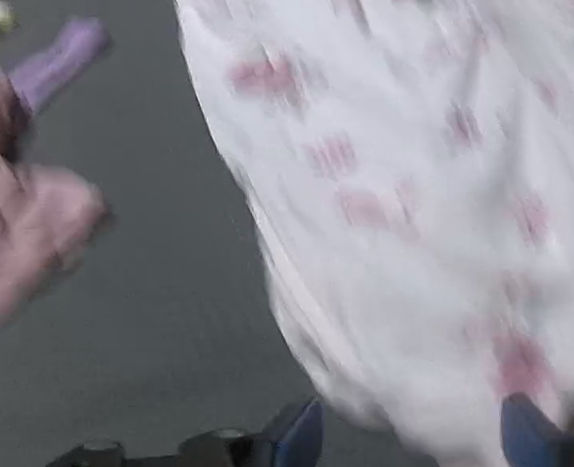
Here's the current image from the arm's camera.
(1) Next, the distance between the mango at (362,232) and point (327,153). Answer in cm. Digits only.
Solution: not in view
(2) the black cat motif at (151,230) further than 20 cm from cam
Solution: black cat motif not found
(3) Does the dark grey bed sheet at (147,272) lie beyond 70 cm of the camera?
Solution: no
